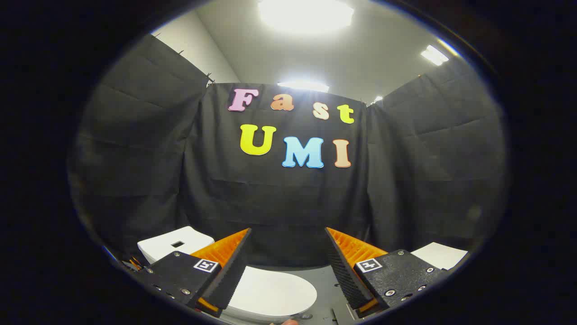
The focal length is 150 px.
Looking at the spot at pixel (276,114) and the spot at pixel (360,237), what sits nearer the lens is the spot at pixel (360,237).
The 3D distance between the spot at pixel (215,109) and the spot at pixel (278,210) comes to 4.1 feet.
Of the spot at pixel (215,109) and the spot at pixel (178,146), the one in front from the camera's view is the spot at pixel (178,146).
